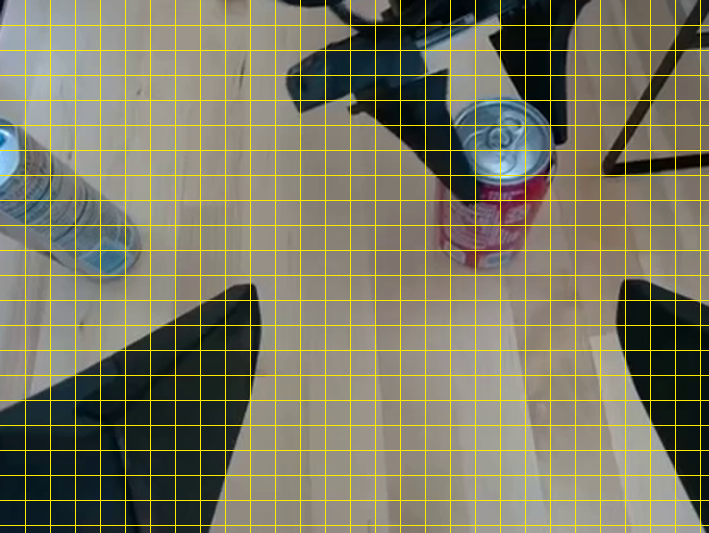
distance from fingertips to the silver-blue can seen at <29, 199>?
27.9 centimetres

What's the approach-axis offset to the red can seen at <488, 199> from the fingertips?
19.5 centimetres

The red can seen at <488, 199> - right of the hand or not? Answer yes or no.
yes

